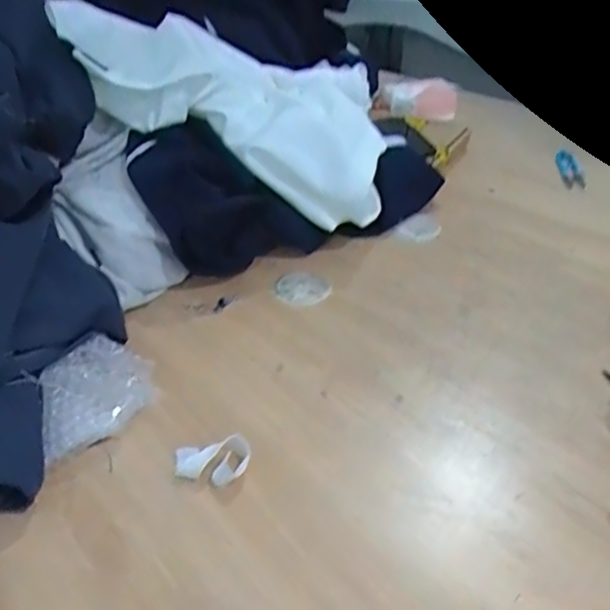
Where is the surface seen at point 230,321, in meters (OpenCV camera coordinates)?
(-0.081, 0.019, 0.671)

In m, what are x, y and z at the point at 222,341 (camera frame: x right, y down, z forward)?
(-0.085, 0.038, 0.639)

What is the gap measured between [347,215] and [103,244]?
281 millimetres

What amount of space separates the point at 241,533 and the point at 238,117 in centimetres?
48.1

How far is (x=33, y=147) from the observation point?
0.677 metres

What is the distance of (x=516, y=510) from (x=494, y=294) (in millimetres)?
288

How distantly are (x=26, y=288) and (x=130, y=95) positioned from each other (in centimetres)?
28.4

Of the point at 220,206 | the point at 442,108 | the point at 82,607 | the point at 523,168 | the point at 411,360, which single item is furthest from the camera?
the point at 442,108

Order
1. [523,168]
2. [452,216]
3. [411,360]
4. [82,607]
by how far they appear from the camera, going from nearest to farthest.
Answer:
1. [82,607]
2. [411,360]
3. [452,216]
4. [523,168]

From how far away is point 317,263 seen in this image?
748 millimetres

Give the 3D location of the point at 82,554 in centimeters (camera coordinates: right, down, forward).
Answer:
(-16.7, 18.7, 45.7)

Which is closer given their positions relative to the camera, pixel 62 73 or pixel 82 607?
pixel 82 607

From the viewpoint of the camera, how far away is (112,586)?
0.435m

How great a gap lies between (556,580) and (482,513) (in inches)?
2.58

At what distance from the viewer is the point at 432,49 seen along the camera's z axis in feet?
7.047

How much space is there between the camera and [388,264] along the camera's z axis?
0.745 meters

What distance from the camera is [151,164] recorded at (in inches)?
27.55

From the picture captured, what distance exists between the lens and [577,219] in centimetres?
82.9

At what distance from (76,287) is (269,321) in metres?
0.198

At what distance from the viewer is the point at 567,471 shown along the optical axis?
49.2 centimetres

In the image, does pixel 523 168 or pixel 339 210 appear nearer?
pixel 339 210

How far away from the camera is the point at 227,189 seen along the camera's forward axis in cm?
69.8

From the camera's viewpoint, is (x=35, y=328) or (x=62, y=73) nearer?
(x=35, y=328)
